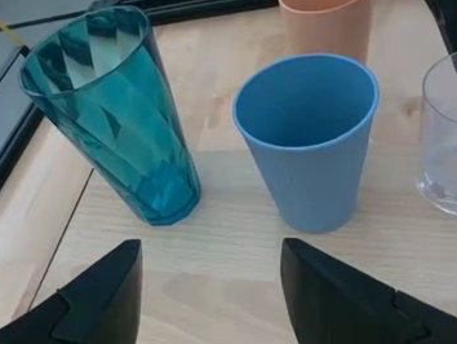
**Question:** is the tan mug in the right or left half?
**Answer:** right

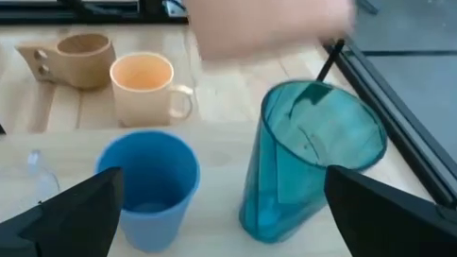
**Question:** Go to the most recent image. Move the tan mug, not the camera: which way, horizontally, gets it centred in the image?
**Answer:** right

